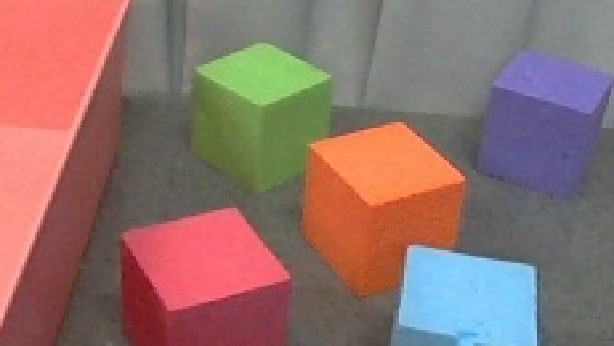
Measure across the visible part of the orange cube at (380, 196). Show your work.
Real size ≈ 8.1 cm
Edges: (319, 248), (434, 150)
Apparent size = √((434 − 319)² + (248 − 150)²) = 151 px
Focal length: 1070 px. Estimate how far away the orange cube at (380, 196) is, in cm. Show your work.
Depth = focal length × real size / apparent size = 1070 × 8.1 / 151 = 57.4 cm
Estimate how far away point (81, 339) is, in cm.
52.0
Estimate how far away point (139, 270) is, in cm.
47.5
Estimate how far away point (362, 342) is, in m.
0.530
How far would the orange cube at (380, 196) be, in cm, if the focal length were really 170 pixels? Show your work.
Depth = focal length × real size / apparent size = 170 × 8.1 / 151 = 9.1 cm
